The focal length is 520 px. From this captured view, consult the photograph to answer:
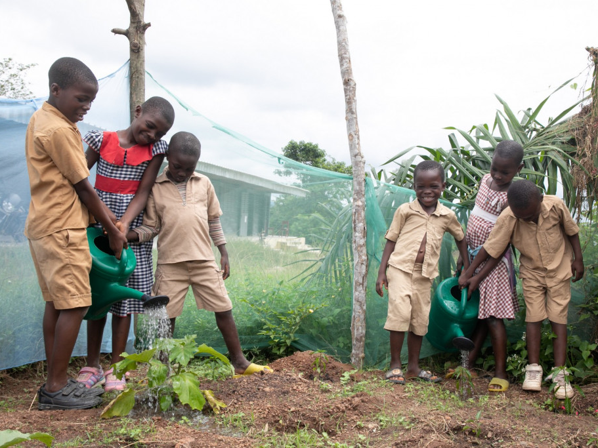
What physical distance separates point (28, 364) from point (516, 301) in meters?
3.13

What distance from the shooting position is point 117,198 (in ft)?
9.45

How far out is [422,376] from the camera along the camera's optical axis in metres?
3.23

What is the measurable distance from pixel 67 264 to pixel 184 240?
697mm

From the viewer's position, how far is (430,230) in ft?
10.9

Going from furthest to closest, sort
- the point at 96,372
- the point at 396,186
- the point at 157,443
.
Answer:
the point at 396,186 > the point at 96,372 > the point at 157,443

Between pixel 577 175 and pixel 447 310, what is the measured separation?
127cm

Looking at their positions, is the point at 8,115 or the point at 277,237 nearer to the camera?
the point at 8,115

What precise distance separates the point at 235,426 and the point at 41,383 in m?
1.43

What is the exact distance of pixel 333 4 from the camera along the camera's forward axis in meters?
3.37

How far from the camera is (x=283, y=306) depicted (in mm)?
3641

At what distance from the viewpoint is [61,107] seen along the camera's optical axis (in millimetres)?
2530

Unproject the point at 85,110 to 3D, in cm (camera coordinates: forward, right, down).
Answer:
(259, -105, -56)

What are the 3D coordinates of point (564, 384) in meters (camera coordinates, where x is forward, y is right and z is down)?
(2.93, 1.51, 0.91)

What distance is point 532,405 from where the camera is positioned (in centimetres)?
286

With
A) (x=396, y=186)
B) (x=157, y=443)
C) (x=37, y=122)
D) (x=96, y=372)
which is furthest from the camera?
(x=396, y=186)

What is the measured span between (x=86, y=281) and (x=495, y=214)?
250 centimetres

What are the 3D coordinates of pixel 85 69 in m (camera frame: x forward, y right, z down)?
(2.53, -1.04, -0.75)

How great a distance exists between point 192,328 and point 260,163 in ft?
4.07

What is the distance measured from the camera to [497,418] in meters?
2.59

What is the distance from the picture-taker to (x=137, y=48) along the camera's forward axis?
351 cm

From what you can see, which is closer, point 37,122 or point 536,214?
point 37,122

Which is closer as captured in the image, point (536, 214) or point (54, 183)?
point (54, 183)
